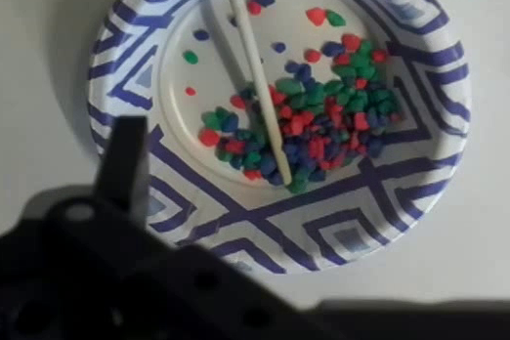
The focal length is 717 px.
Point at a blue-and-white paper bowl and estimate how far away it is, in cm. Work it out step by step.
Location: (418, 15)
Edge pixels: (91, 142), (466, 61)
Apparent size = √((466 − 91)² + (142 − 61)²) = 384 px
Real size ≈ 14.9 cm
Depth = focal length × real size / apparent size = 717 × 14.9 / 384 = 27.8 cm
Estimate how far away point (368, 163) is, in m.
0.31
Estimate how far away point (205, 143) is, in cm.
32.5
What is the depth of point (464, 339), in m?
0.09
